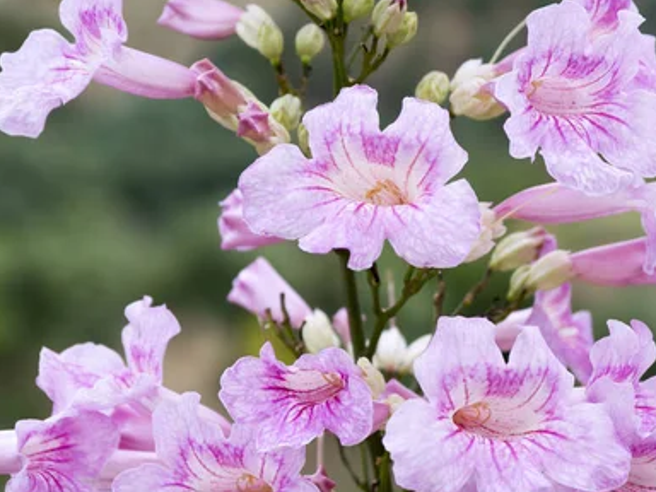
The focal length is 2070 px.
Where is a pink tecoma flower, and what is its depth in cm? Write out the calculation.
Pixel: (499, 422)
Edges: (407, 400), (627, 460)
Apparent span = √((627 - 407)² + (460 - 400)²) = 228 px
True span ≈ 5.7 cm
Depth = focal length × true span / apparent span = 2070 × 5.7 / 228 = 51.8 cm
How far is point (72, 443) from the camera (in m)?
0.555
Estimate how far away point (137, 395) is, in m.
0.565
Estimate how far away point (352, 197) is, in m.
0.537
